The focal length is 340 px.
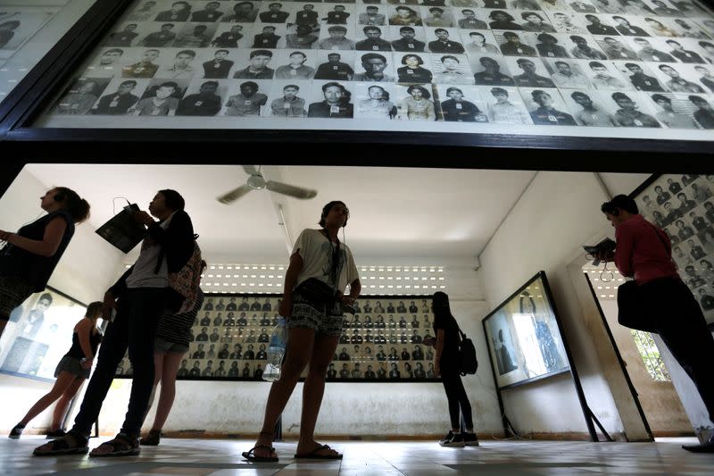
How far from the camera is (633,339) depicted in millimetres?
5668

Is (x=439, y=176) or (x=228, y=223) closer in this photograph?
(x=439, y=176)

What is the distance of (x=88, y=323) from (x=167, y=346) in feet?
5.04

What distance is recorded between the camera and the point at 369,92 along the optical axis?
1.54m

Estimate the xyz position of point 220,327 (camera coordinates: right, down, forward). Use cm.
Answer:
(-232, 152, 577)

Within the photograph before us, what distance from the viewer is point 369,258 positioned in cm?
673

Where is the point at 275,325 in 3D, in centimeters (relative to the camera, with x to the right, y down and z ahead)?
(-141, 151, 582)

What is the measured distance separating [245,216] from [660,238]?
5.18 meters

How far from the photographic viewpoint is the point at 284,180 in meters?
4.88

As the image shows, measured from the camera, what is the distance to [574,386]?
3.80 metres

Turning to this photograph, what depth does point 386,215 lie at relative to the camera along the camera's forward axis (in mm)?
5727

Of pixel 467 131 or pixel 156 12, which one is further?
pixel 156 12

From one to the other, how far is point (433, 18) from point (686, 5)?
5.87 ft

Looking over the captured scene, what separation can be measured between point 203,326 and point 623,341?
278 inches

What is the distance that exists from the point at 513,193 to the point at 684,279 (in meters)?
2.93

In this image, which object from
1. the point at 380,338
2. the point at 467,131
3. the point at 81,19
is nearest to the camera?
the point at 467,131

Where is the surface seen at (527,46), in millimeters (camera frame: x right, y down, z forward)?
(913, -1026, 1815)

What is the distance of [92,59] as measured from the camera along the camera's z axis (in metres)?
1.66

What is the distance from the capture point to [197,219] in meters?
5.68

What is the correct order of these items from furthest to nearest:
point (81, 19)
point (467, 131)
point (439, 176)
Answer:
1. point (439, 176)
2. point (81, 19)
3. point (467, 131)

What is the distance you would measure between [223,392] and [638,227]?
5.75m

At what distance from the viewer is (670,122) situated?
1522mm

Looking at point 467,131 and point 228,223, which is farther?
point 228,223
